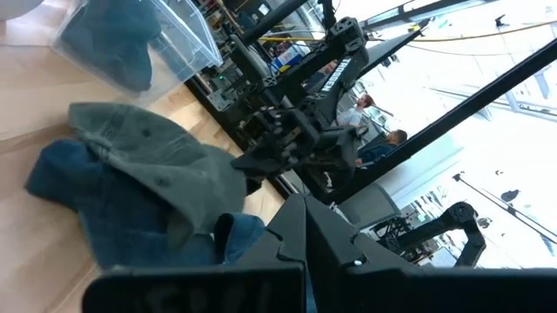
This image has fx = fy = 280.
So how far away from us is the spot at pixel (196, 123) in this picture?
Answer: 63cm
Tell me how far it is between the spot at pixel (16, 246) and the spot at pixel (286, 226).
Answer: 19cm
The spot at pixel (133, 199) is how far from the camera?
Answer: 25cm
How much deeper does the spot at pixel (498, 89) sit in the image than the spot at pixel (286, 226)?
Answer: 65cm
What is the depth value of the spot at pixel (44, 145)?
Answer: 21cm
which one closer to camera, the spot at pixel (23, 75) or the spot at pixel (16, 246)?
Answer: the spot at pixel (16, 246)
